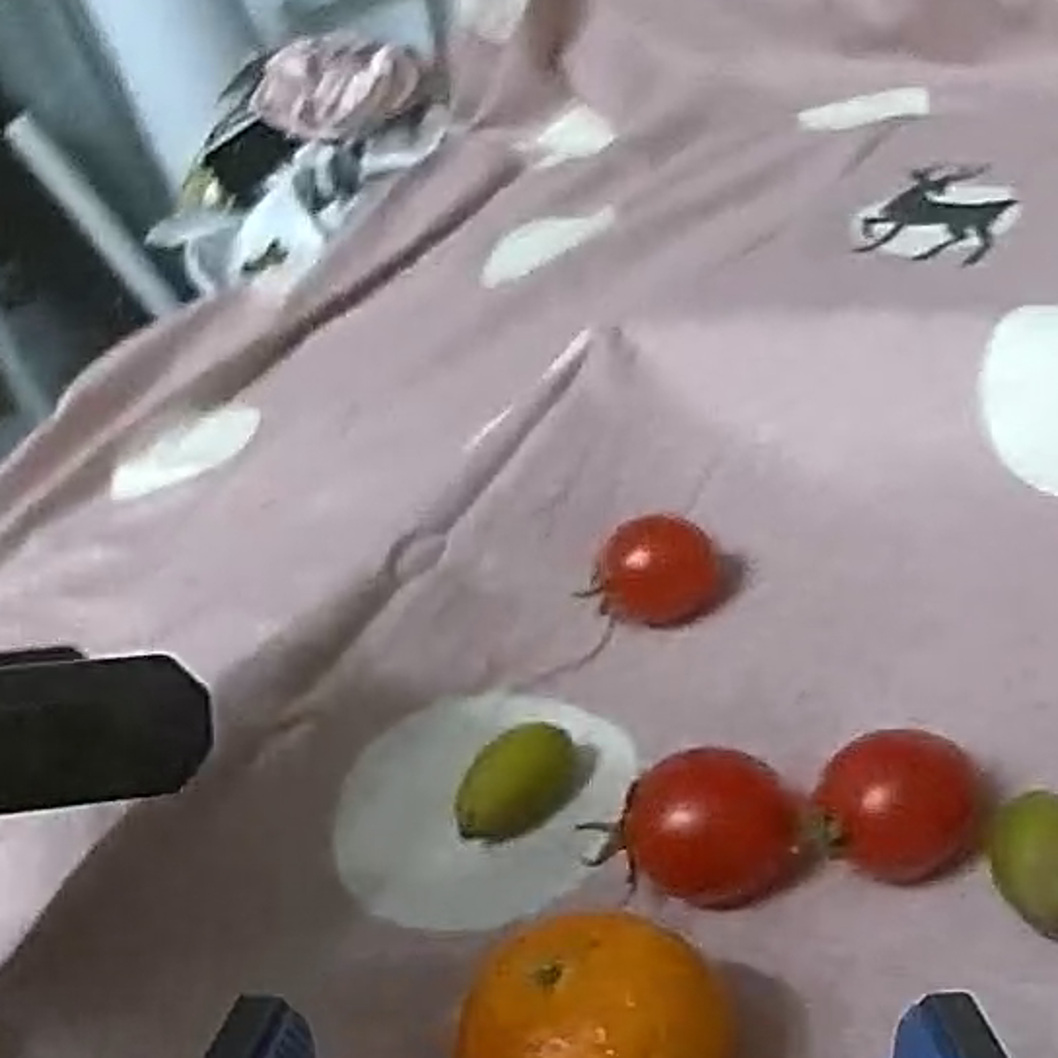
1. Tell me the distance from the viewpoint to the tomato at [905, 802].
approximately 8.1 inches
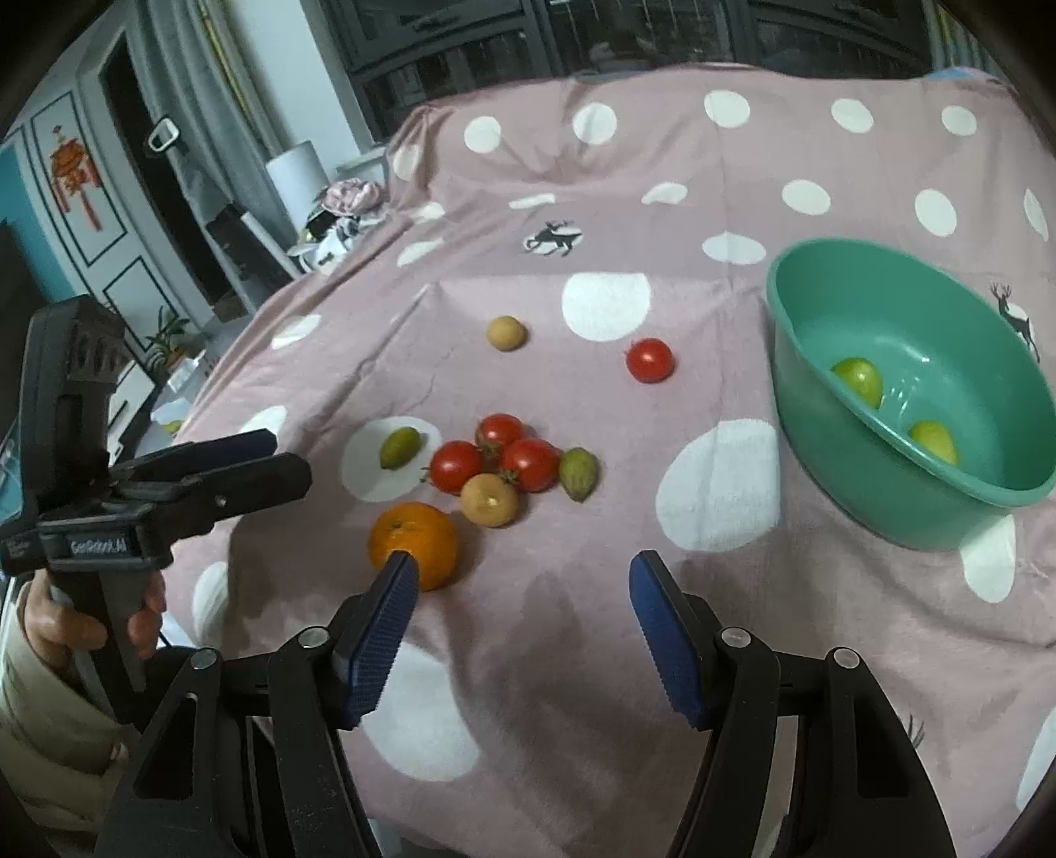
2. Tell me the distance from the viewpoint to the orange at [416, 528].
approximately 6.8 inches
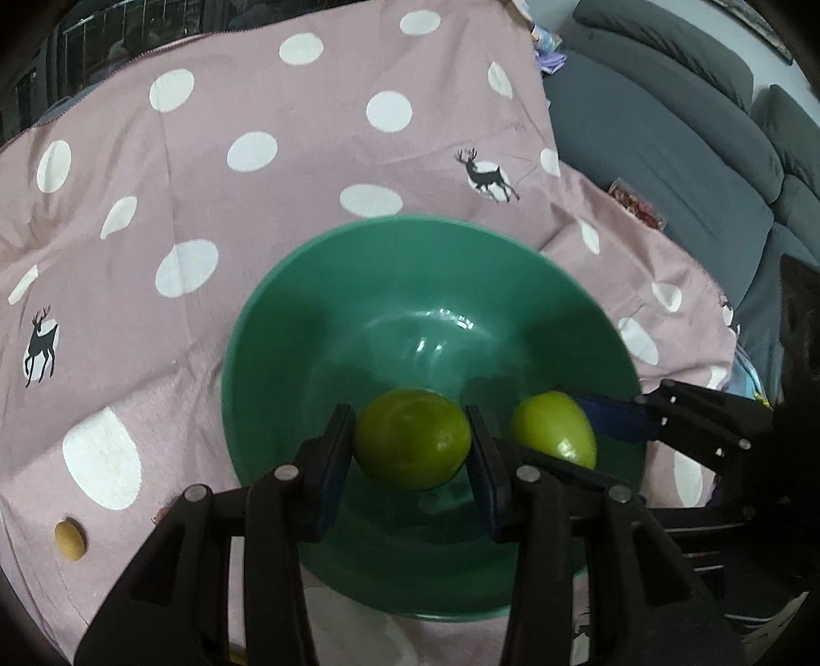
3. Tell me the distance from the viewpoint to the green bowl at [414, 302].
approximately 8.7 inches
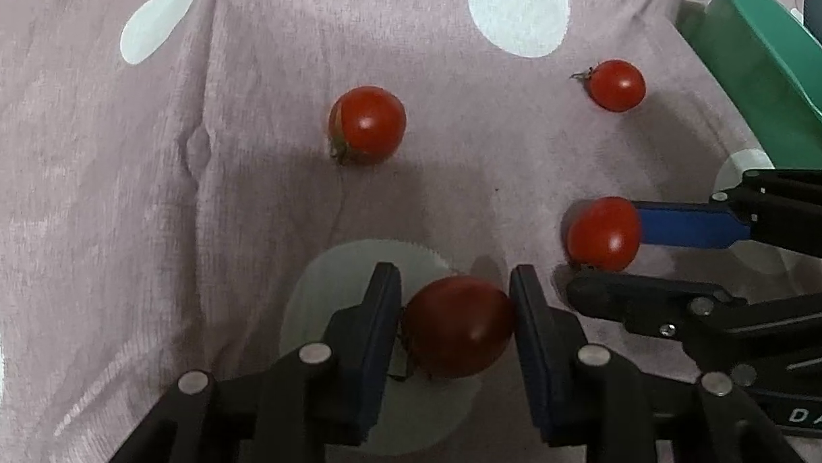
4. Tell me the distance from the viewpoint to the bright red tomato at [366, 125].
approximately 5.4 inches
